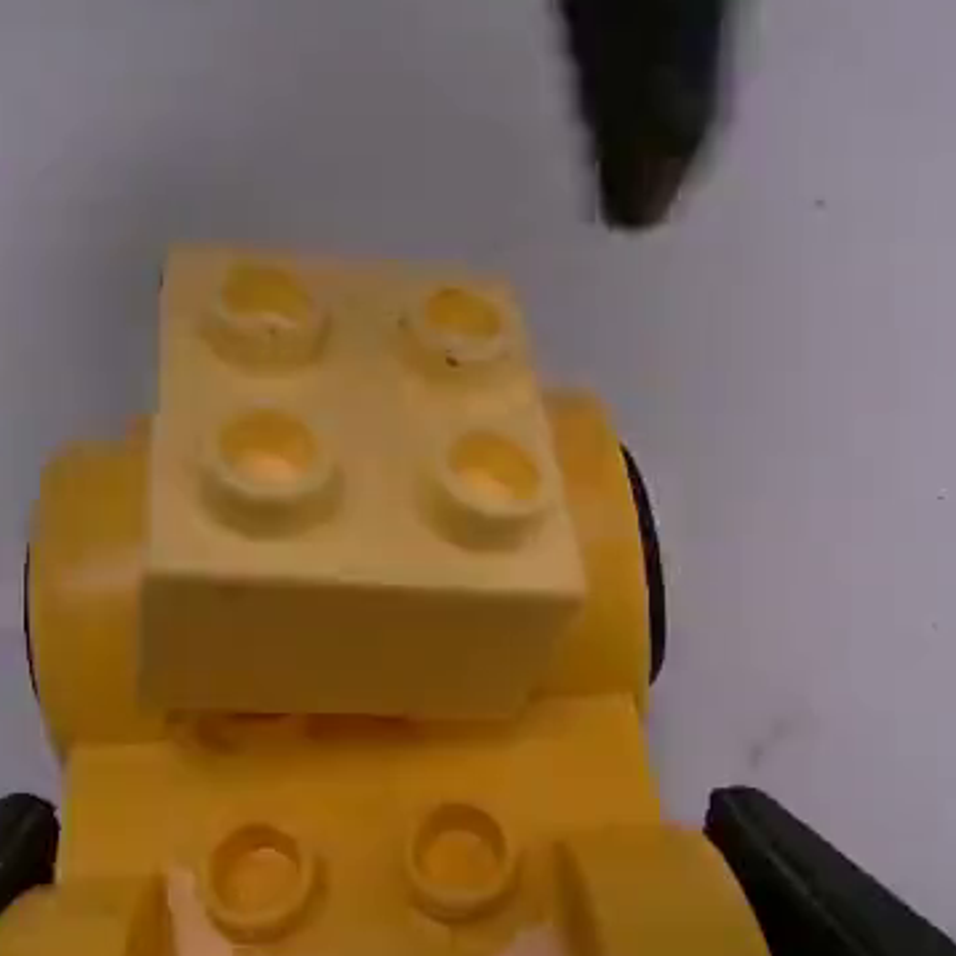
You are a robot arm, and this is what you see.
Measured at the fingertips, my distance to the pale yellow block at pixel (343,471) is 39 millimetres.
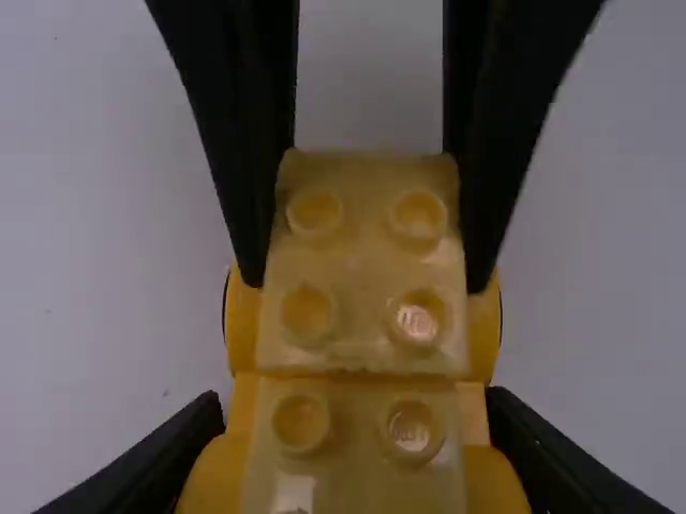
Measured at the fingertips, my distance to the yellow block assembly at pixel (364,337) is 37 millimetres.
